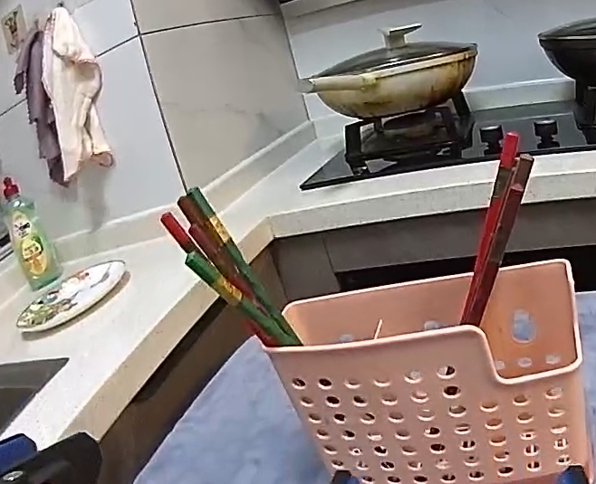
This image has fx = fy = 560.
What is the depth value of the caddy @ 437,391 (cm)?
Answer:
29.9
How far is the spot at 543,414 from me, looking through this camera (cm)?
Answer:
28.8
Along the viewing direction, how far away is the spot at 229,347 (cm)?
Answer:
77.6
Can you tell if the spot at 177,461 is more than 100 cm away from the camera?
Answer:
No
Kindly provide the distance between the caddy @ 437,391 and the spot at 177,461. I need it in cm.
Answer:
31.0
